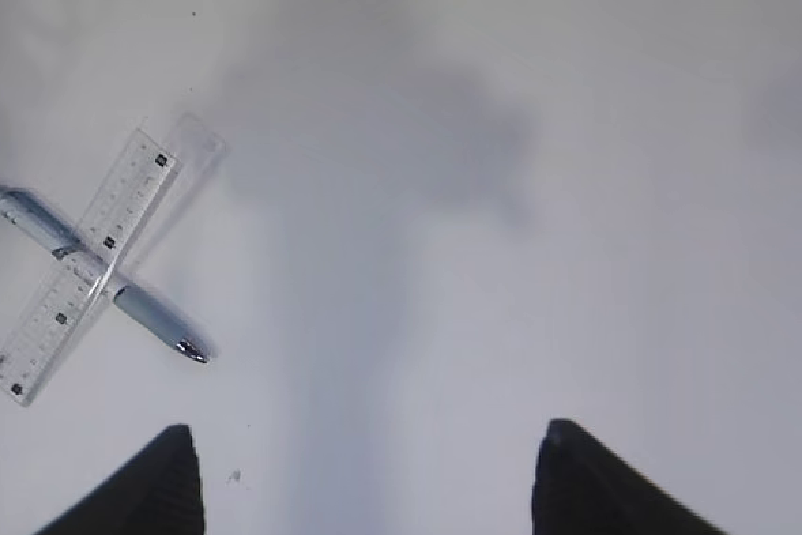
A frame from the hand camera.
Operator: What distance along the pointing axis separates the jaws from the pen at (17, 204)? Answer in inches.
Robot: 9.3 in
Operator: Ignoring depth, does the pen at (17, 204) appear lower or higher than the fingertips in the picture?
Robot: higher
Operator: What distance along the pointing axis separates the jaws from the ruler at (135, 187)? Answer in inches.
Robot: 8.6 in
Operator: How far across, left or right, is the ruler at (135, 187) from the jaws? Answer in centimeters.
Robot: left 10.4 cm
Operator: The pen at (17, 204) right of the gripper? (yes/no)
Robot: no
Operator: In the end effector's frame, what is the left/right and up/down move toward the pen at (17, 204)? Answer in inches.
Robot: left 6.7 in, down 0.9 in
